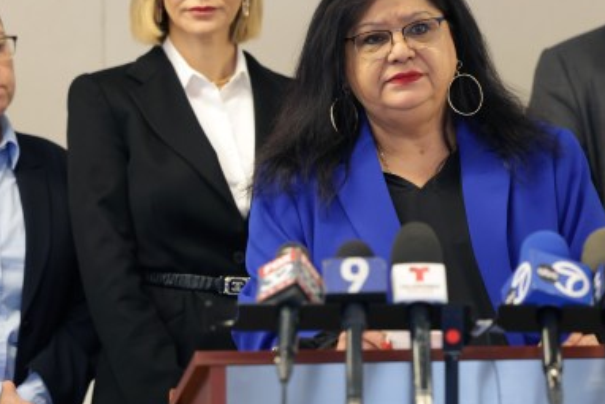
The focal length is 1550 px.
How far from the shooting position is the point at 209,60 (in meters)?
3.99

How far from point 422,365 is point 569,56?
75.2 inches

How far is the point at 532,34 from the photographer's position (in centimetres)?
551

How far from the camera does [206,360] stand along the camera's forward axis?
2.31 meters

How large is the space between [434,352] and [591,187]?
976mm

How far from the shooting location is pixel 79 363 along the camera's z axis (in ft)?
12.6

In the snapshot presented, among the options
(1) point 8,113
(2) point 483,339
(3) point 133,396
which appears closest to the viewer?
(2) point 483,339

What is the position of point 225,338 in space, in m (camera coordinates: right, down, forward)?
(-0.18, 0.32, 3.67)

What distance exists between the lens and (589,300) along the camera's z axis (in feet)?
7.61

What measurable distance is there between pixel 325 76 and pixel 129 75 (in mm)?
832

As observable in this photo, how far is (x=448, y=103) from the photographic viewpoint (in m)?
3.32

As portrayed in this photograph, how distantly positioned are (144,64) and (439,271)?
74.1 inches

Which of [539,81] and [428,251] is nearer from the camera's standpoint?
[428,251]

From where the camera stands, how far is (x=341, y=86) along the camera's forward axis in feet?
10.8

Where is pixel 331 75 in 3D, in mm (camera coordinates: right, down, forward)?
(62, -268, 3270)

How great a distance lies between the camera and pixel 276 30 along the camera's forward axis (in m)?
5.39

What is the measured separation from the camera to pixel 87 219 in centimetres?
372

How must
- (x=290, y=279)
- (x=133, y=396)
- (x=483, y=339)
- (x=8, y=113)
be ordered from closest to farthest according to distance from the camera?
(x=290, y=279) < (x=483, y=339) < (x=133, y=396) < (x=8, y=113)

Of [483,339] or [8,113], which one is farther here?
[8,113]

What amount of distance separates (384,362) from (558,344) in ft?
0.85

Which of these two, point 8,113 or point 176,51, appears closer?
point 176,51

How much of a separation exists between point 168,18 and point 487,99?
3.57 ft

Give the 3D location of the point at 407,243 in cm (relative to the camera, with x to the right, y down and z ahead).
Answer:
(16, 6, 229)
